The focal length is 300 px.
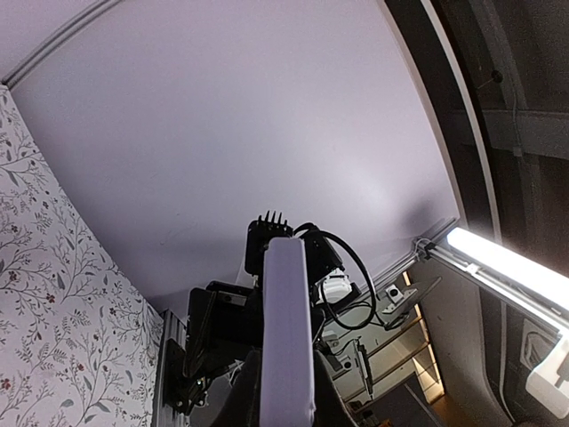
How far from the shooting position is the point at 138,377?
0.449 metres

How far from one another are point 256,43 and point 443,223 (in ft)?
2.565

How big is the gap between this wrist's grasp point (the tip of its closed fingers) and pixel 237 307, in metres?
0.181

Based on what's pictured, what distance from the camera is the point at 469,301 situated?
3.277 m

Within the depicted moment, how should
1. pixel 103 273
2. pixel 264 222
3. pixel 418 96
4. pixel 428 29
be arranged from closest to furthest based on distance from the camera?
pixel 264 222, pixel 103 273, pixel 418 96, pixel 428 29

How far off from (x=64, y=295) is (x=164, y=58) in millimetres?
530

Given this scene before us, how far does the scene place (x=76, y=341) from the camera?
1.187 ft

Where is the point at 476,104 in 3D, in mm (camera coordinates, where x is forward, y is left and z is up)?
(1748, -1378, 739)

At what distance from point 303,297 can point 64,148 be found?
2.406 ft

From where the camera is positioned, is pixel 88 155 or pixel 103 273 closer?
pixel 103 273

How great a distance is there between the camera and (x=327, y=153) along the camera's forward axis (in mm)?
749

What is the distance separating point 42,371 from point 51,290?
146mm

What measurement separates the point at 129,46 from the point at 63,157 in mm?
298

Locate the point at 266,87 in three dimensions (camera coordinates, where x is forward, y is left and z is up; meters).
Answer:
(0.671, 0.036, 0.285)

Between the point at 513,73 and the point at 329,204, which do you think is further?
the point at 513,73

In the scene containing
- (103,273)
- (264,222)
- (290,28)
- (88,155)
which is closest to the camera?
(264,222)

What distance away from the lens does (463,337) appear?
3.780 m

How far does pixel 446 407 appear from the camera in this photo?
492.3cm

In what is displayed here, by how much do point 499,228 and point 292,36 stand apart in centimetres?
240.3

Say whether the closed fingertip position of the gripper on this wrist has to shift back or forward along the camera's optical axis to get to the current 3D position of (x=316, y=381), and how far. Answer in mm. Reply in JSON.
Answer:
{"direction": "back", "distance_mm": 22}

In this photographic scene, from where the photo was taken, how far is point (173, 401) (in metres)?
0.485

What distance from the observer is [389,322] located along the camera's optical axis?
2.421 feet

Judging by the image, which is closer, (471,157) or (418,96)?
(418,96)

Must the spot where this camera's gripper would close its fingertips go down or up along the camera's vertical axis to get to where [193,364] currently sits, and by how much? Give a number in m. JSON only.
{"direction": "down", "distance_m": 0.060}

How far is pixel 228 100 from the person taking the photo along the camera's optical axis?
25.85 inches

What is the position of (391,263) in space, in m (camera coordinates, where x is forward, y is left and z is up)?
(0.890, -0.341, -0.169)

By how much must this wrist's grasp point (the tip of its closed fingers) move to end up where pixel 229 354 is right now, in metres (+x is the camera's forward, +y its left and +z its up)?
(0.163, 0.048, -0.083)
